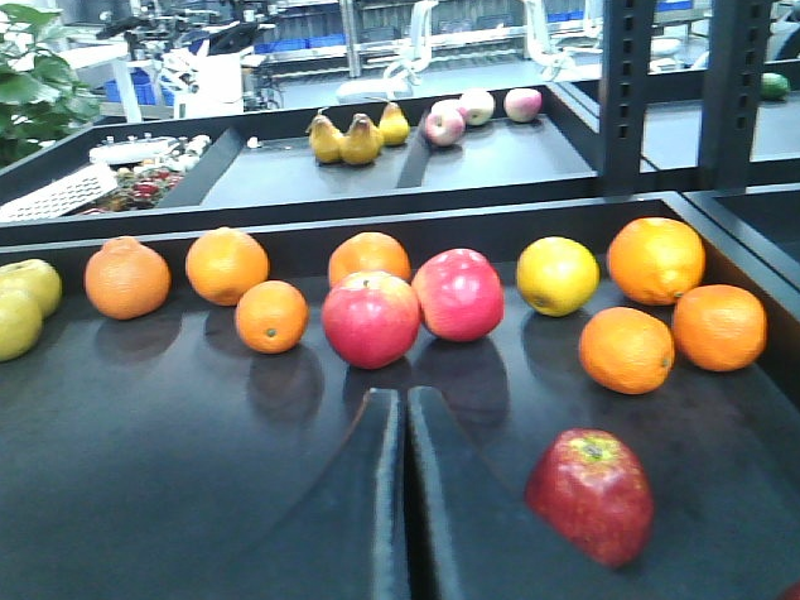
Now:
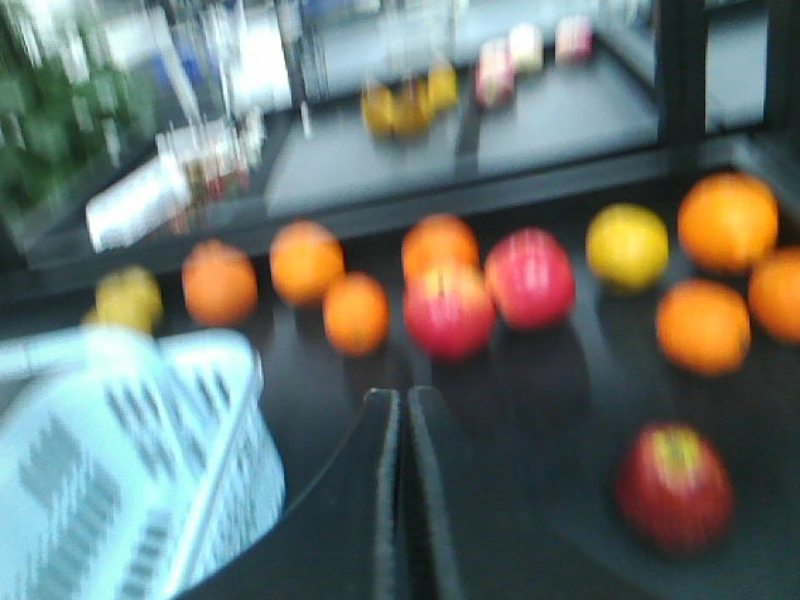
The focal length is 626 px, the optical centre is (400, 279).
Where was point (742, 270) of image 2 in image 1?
[669, 298]
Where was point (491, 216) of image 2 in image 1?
[425, 238]
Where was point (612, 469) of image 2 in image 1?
[525, 479]
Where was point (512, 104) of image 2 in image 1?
[460, 148]
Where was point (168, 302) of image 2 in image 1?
[68, 290]
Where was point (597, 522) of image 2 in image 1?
hidden
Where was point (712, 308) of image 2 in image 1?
[638, 323]
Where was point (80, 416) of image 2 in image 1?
out of view
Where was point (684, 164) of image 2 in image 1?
[618, 202]
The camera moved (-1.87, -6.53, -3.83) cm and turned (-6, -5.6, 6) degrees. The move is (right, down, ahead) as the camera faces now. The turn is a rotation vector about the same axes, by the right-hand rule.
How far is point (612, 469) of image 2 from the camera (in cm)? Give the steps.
In image 1: (525, 479)
Lens distortion: small
With the camera's turn undone = (525, 479) rotated by (6, 5.6, -6) degrees = (603, 396)
Disparity in y = 396 - 469 = -73 px
Pixels from centre = 396 - 279 = 117 px
Depth = (focal length × move down - pixels from centre × move ahead) / disparity = (626 × (-6.53) - 117 × (-3.83)) / (-73) = (-4087.78 - (-448.11)) / (-73) = -3639.67 / (-73) = 49.9 cm
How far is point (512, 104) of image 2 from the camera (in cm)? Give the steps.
In image 1: (460, 148)
Lens distortion: small
With the camera's turn undone = (460, 148) rotated by (6, 5.6, -6) degrees = (507, 66)
Disparity in y = 66 - 104 = -38 px
Pixels from centre = 66 - 279 = -213 px
Depth = (focal length × move down - pixels from centre × move ahead) / disparity = (626 × (-6.53) - (-213) × (-3.83)) / (-38) = (-4087.78 - 815.79) / (-38) = -4903.57 / (-38) = 129.0 cm
